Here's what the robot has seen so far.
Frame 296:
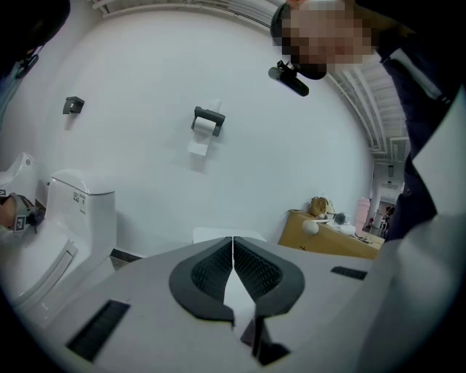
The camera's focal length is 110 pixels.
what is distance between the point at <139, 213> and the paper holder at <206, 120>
About 67.9 cm.
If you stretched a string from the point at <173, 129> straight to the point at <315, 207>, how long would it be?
About 126.8 cm.
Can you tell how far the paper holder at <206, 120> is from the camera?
About 51.5 cm.
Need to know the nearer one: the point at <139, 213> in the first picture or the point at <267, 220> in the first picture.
The point at <139, 213> in the first picture.
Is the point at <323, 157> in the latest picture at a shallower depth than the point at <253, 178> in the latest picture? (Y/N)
N.
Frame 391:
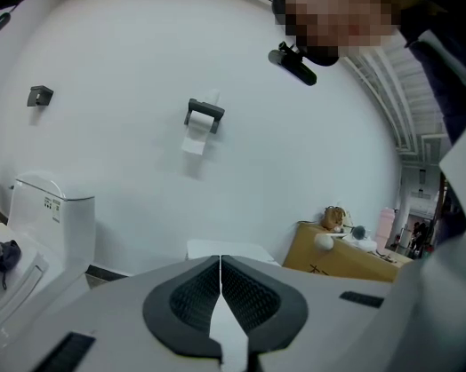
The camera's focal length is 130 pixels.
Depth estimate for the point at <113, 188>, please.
About 53.2 cm.
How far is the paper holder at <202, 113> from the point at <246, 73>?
About 45.0 cm.
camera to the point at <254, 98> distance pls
About 72.5 cm.
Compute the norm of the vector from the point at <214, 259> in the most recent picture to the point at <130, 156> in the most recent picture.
About 70.0 cm.
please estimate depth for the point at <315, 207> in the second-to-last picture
About 86.6 cm.
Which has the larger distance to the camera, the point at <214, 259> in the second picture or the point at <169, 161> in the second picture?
The point at <169, 161> in the second picture.
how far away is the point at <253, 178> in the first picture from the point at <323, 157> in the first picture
About 86.7 cm.
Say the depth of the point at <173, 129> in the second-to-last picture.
About 55.9 cm.
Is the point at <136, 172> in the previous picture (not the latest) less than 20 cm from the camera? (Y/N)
N.
